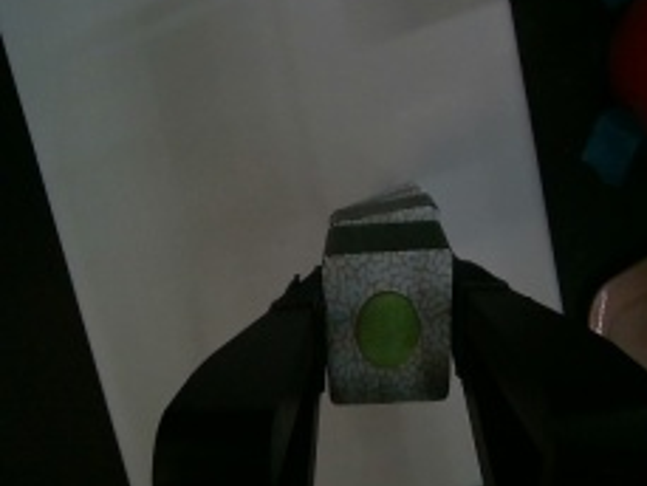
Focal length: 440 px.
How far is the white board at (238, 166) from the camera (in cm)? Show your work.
True span: about 28.8 cm
Endpoints: (51, 200), (526, 116)
Span in pixels = sqrt((526 - 51)^2 + (200 - 116)^2) = 482 px
Depth = focal length * true span / span in pixels = 440 * 28.8 / 482 = 26.3 cm
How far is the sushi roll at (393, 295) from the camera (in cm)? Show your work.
True span: about 3.3 cm
Endpoints: (326, 295), (450, 295)
Span in pixels = 450 - 326 = 124 px
Depth = focal length * true span / span in pixels = 440 * 3.3 / 124 = 11.7 cm
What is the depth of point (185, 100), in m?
0.258
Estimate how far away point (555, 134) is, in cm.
24.5
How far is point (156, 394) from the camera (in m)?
0.282
